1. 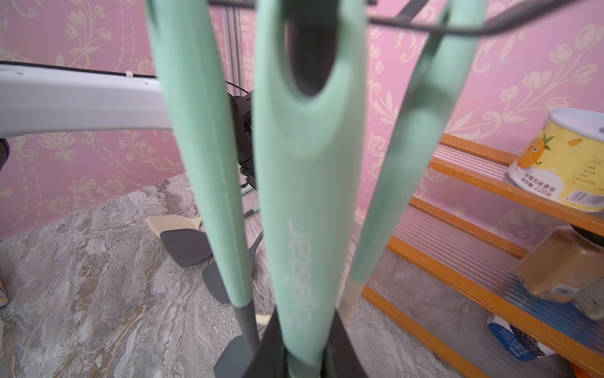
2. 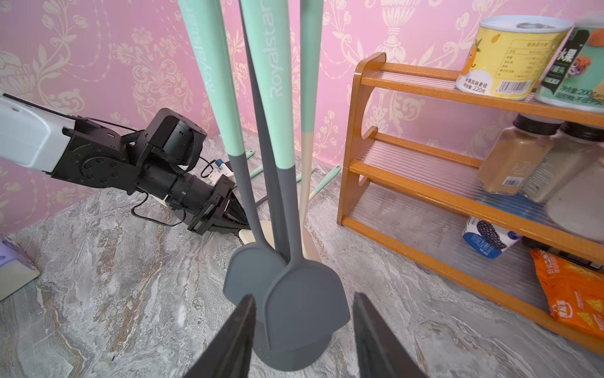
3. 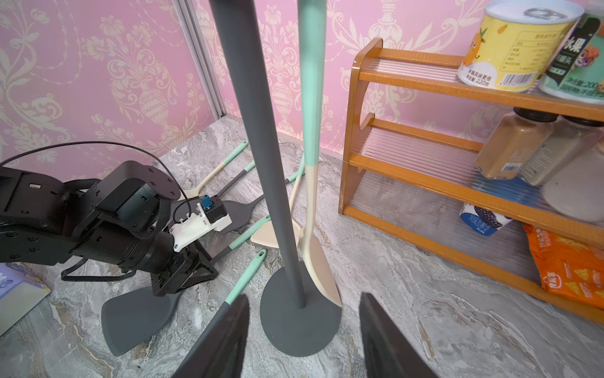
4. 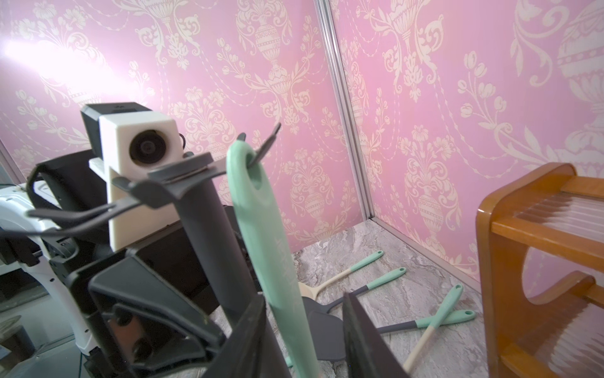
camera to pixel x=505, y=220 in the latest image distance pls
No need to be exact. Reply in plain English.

Pixel x=505, y=220 in the latest image appears at a camera distance of 17 cm.

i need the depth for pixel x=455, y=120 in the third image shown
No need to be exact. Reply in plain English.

The estimated depth of pixel x=455, y=120 in the third image shown from the camera is 43 cm.

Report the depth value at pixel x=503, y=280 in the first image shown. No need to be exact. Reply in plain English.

The depth at pixel x=503, y=280 in the first image shown is 29 cm.

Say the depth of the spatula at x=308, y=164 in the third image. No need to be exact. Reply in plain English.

The z-distance from the camera to the spatula at x=308, y=164 in the third image is 16 cm.

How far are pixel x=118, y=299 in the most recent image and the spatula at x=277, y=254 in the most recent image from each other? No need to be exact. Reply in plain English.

Measured in 3D, the distance from pixel x=118, y=299 in the most recent image to the spatula at x=277, y=254 in the most recent image is 9 cm.

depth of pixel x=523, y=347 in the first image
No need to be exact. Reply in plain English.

Looking through the camera, pixel x=523, y=347 in the first image is about 32 cm away.

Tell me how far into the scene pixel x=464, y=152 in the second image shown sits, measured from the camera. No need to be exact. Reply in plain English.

Along the camera's viewing axis, pixel x=464, y=152 in the second image shown is 44 cm out.

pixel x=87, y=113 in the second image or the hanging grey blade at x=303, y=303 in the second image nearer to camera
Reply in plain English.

Of pixel x=87, y=113 in the second image and the hanging grey blade at x=303, y=303 in the second image, the camera is closer to the hanging grey blade at x=303, y=303 in the second image.

